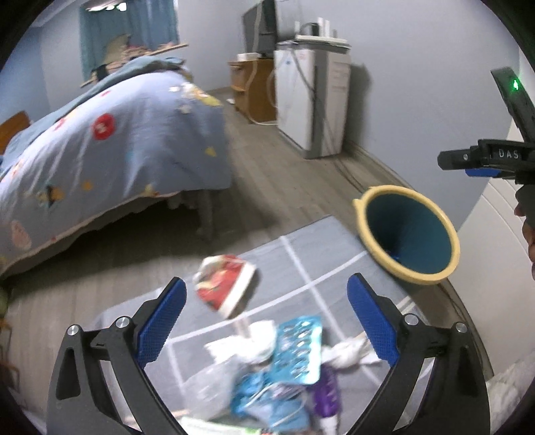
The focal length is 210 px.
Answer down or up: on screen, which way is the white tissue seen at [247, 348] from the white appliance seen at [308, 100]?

down

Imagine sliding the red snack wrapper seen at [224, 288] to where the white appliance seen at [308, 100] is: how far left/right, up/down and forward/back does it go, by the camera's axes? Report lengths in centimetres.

right by 24.8 cm / up by 64.6 cm / forward by 50.8 cm

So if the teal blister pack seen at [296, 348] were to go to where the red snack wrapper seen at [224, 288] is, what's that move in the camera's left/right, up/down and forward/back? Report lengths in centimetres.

left by 10.2 cm / up by 5.7 cm / forward by 7.7 cm

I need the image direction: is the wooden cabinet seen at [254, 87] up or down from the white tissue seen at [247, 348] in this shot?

up

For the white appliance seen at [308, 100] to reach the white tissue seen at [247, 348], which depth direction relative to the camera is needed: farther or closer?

closer

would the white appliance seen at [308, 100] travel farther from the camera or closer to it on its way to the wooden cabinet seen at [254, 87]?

farther

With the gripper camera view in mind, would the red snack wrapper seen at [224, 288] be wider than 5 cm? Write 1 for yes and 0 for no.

1

